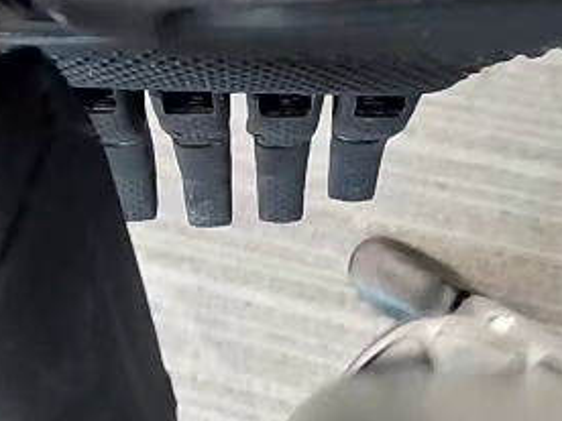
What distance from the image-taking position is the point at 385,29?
0.069 metres

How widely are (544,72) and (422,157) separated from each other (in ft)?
0.490

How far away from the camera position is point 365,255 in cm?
63.4

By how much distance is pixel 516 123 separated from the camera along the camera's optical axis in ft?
2.023

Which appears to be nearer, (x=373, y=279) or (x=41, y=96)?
(x=41, y=96)

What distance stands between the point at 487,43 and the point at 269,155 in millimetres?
95

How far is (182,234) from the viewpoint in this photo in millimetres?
696

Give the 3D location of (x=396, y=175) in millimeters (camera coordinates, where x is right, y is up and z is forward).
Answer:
(120, 38, 643)

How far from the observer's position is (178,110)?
12.2 cm

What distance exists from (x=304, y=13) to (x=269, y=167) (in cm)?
10.5

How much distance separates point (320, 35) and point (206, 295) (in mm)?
641

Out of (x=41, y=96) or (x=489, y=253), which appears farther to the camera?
(x=489, y=253)

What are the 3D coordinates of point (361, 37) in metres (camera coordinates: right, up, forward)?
(0.009, 0.021, 0.071)

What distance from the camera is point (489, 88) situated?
620mm

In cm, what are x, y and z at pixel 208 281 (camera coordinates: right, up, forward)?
(-8.1, -7.7, 69.3)

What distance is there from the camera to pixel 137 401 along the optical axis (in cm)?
7.1

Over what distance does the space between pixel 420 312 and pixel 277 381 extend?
17.7 cm

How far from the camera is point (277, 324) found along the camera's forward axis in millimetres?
680

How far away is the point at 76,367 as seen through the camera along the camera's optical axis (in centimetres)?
6.1
